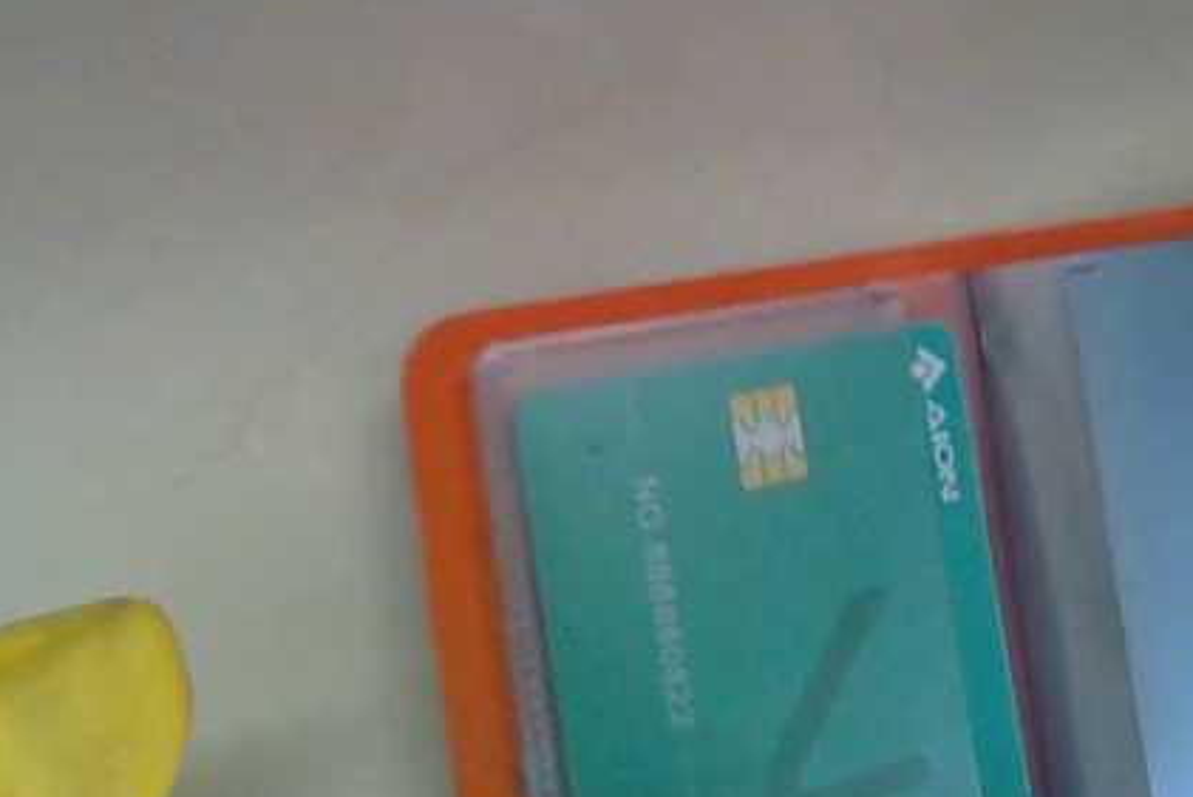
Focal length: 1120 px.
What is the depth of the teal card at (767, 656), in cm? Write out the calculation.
Physical span ~ 5.4 cm
Edges: (553, 692), (1000, 618)
Span in pixels = sqrt((1000 - 553)**2 + (692 - 618)**2) = 453 px
Distance from the camera = focal length * physical span / span in pixels = 1120 * 5.4 / 453 = 13.4 cm
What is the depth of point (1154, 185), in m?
0.16
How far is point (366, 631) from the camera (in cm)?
13.2
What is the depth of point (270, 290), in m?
0.13
